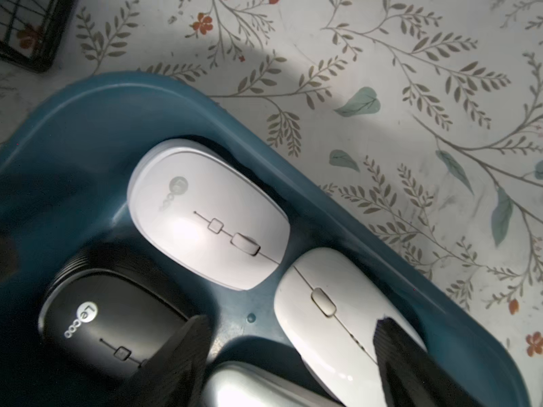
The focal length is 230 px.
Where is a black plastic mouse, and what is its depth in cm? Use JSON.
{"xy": [115, 308], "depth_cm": 11.5}
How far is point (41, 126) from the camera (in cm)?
8.0
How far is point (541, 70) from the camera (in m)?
0.170
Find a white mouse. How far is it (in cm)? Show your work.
Position in the image: (201, 211)
Opposite edges: (138, 163), (274, 269)
Apparent size = sqrt((274 - 138)**2 + (269 - 163)**2) = 172 px
Physical size ~ 8.5 cm
Distance from the camera = focal length * physical size / apparent size = 230 * 8.5 / 172 = 11.4 cm
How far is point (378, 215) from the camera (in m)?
0.163
